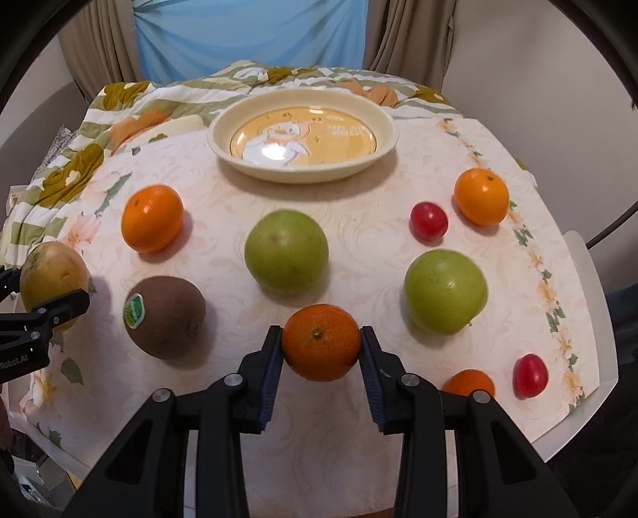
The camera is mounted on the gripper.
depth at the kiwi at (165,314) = 11.3cm
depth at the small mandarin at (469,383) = 11.3cm
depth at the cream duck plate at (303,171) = 17.4cm
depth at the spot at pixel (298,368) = 10.5cm
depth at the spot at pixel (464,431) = 5.7cm
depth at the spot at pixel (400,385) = 7.2cm
